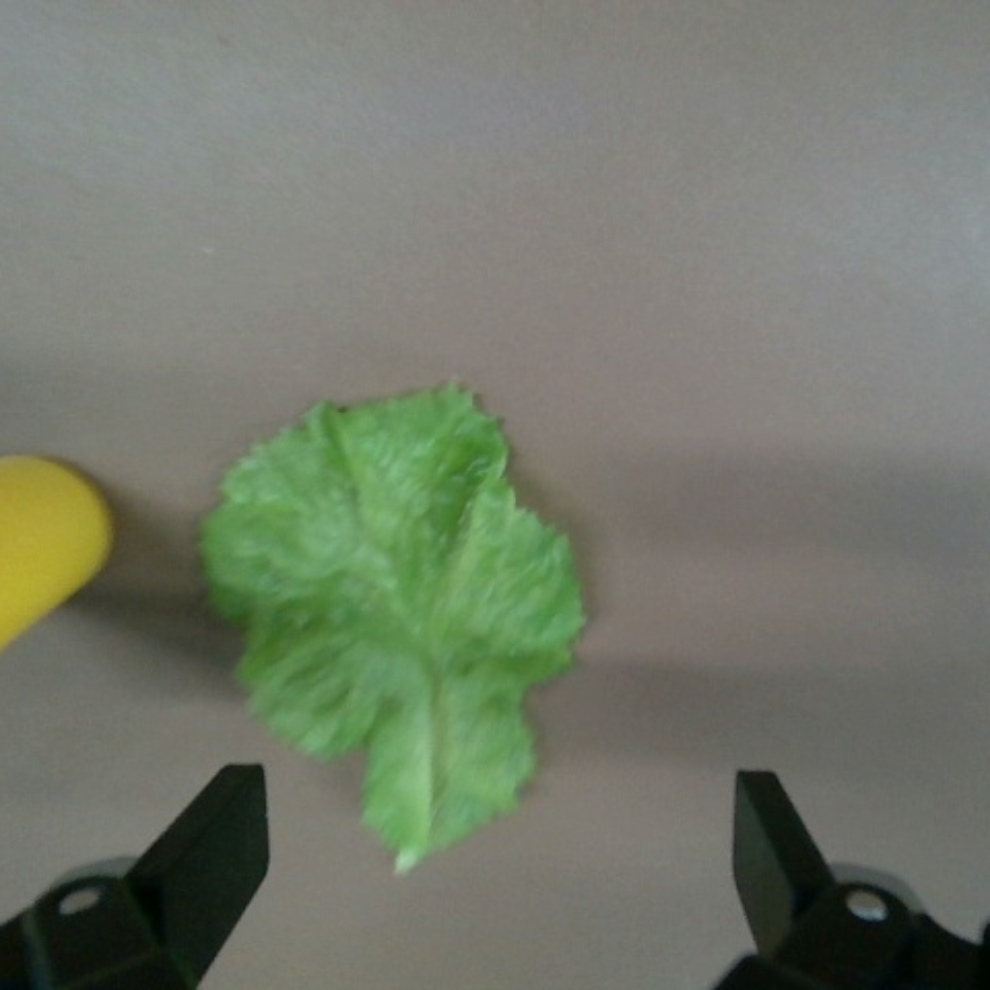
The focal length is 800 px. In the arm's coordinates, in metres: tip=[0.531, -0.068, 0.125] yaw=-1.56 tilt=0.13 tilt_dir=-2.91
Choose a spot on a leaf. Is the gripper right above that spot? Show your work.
Leaf: pixel (397, 619)
Where the gripper would land: (514, 624)
Error right in the picture ≈ -0.037 m
Error up in the picture ≈ 0.001 m
Picture right, in the arm's axes = (cos(yaw), sin(yaw)) = (cos(-1.56), sin(-1.56)) = (0.011, -1.000)
Picture up, in the arm's axes = (-sin(yaw), cos(yaw)) = (1.000, 0.011)
Move = error right × picture right + error up × picture up = -0.037 × (0.011, -1.000) + 0.001 × (1.000, 0.011) = (0.001, 0.037) m
Target = tip + move = (0.531, -0.068) + (0.001, 0.037) = (0.532, -0.031) m
Distance to move = √(0.001² + 0.037²) = 0.037 m
Lined up (within 0.02 m)? 0.037 ≥ 0.02, so no
